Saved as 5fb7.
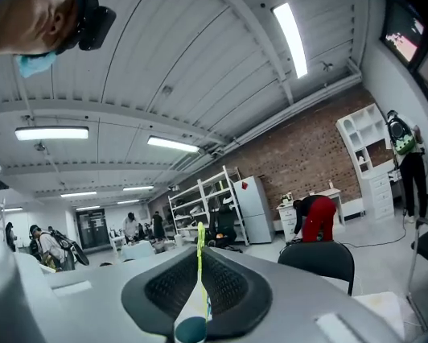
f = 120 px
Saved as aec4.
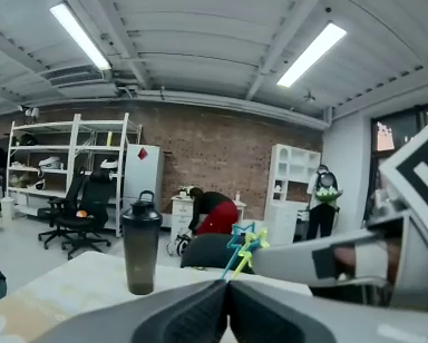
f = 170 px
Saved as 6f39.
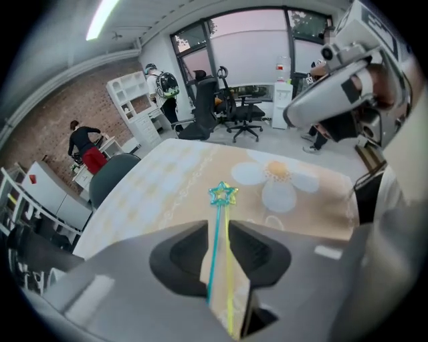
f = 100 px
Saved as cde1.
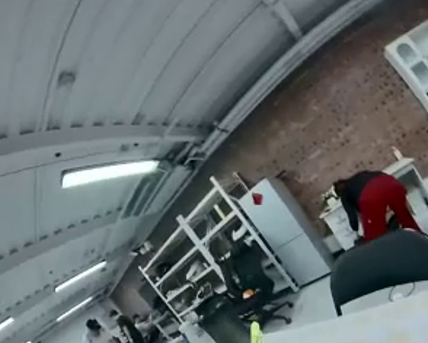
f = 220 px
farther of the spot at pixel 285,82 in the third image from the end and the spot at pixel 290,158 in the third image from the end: the spot at pixel 290,158 in the third image from the end
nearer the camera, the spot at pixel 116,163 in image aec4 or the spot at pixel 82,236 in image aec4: the spot at pixel 82,236 in image aec4
